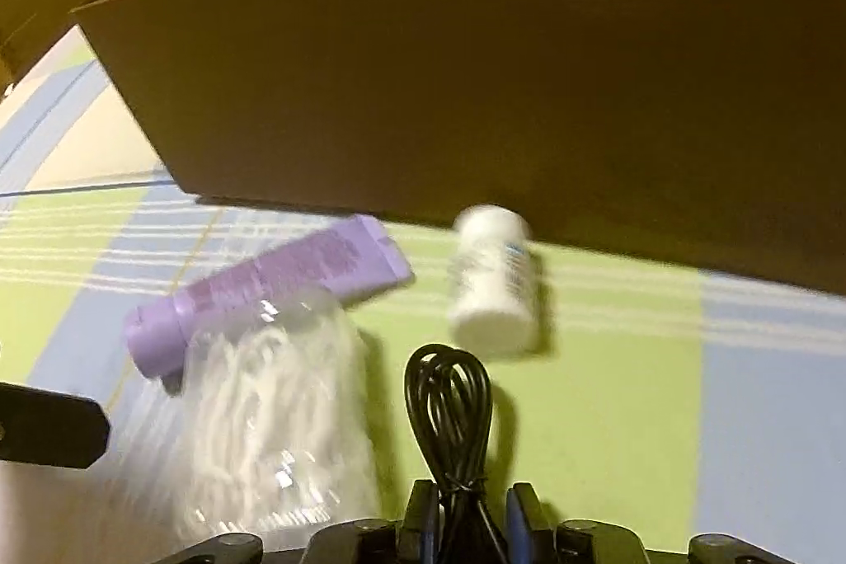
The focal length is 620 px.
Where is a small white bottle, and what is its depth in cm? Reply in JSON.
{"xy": [493, 283], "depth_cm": 19.0}
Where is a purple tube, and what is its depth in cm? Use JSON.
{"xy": [276, 288], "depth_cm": 21.7}
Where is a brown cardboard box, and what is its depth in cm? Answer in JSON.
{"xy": [556, 68], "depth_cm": 15.8}
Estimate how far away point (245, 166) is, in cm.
24.8
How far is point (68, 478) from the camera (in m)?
0.207
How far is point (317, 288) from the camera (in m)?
0.215
